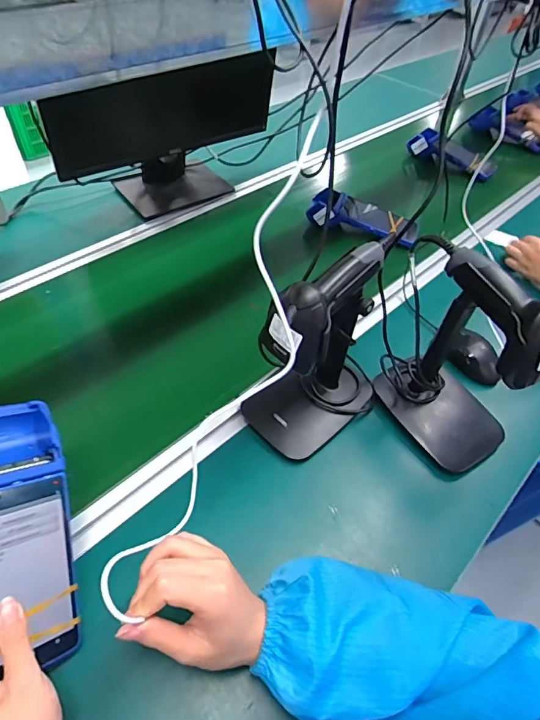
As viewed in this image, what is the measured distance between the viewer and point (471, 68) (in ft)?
4.860

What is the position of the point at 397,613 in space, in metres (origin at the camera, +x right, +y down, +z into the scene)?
(0.117, 0.231, 0.397)

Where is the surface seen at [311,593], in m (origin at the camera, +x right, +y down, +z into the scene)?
(0.037, 0.209, 0.390)

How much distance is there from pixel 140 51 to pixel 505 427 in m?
0.616

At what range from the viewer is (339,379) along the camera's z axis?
1.996ft

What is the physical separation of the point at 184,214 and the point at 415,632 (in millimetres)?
809

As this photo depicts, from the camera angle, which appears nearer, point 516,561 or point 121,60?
point 121,60

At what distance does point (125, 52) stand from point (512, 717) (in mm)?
641

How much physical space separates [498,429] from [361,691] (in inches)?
14.55

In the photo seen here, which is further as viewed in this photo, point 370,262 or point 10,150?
point 10,150

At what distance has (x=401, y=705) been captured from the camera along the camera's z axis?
0.354 metres

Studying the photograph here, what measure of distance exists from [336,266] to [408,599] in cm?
33.0

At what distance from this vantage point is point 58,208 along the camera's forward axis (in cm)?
90.3

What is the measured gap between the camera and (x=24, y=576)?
1.205 feet

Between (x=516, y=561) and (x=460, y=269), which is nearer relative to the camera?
(x=460, y=269)

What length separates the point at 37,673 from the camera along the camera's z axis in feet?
1.113

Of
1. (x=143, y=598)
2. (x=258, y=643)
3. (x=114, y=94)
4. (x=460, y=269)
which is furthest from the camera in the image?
(x=114, y=94)

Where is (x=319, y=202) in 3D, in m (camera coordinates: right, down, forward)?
(0.101, -0.320, 0.885)

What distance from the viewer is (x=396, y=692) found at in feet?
1.176

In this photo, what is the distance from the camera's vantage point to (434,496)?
0.539 meters

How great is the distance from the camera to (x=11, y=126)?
1.543 meters

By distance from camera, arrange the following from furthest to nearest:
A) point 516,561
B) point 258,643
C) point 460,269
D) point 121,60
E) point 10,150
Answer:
point 10,150
point 516,561
point 460,269
point 121,60
point 258,643

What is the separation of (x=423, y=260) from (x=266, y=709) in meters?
0.731
